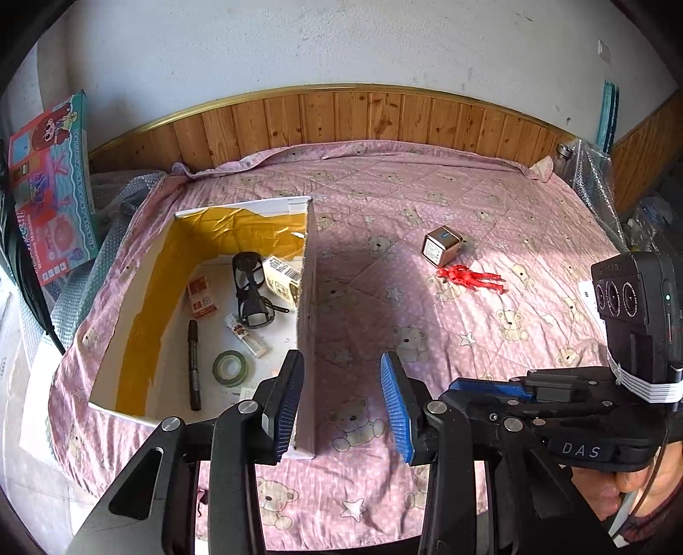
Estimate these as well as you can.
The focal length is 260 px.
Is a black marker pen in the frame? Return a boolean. true
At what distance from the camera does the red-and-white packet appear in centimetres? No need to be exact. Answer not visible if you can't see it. 36 cm
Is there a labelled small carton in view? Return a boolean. true
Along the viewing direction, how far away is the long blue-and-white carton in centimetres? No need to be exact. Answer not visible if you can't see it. not visible
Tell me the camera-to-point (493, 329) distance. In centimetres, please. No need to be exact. 34 cm
